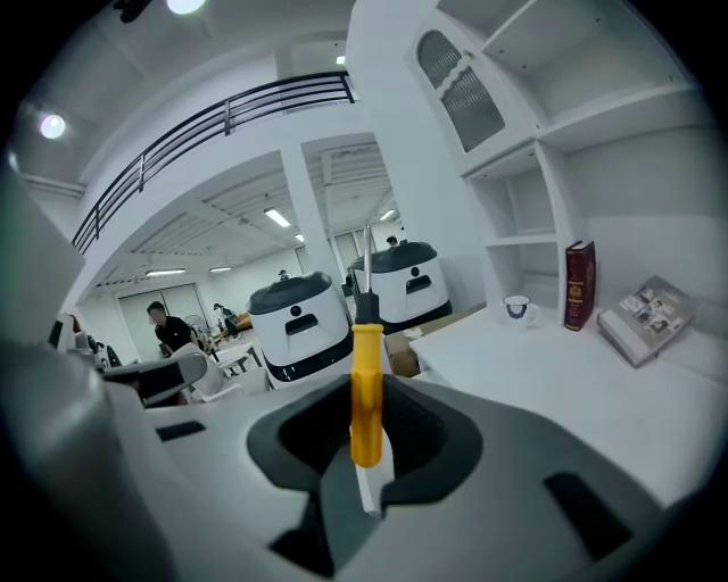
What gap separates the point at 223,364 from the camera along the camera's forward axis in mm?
1407

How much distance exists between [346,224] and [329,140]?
2.993 m

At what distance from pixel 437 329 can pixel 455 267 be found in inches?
23.57

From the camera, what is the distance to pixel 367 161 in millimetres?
2492

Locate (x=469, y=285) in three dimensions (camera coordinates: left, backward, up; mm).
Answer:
(-673, -1035, 32)

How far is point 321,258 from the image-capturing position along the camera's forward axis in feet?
5.258

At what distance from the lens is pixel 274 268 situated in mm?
4785

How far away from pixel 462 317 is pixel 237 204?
11.739 ft

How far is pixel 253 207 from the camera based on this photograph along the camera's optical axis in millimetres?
2755

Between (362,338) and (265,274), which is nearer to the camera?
(362,338)

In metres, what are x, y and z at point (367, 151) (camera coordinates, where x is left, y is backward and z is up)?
(-0.016, -2.203, 2.125)

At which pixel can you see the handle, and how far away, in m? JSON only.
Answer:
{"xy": [365, 391], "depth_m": 0.099}

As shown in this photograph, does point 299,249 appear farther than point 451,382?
Yes

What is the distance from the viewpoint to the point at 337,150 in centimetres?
188.1

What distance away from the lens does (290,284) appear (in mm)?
833

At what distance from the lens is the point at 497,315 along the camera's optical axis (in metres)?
0.529

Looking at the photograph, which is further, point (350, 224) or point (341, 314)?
point (350, 224)

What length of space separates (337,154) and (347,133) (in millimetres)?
739
